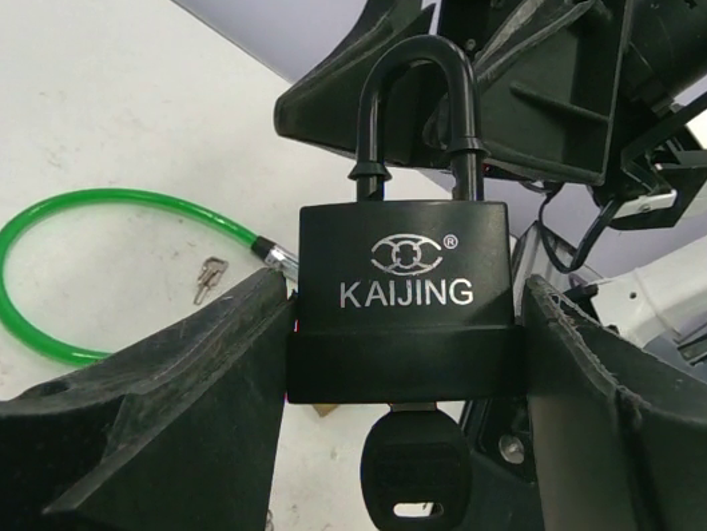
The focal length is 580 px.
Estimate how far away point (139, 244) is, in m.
0.53
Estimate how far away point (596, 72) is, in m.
0.21
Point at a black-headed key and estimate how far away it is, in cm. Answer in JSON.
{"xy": [412, 471], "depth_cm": 13.5}
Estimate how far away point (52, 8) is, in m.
0.67
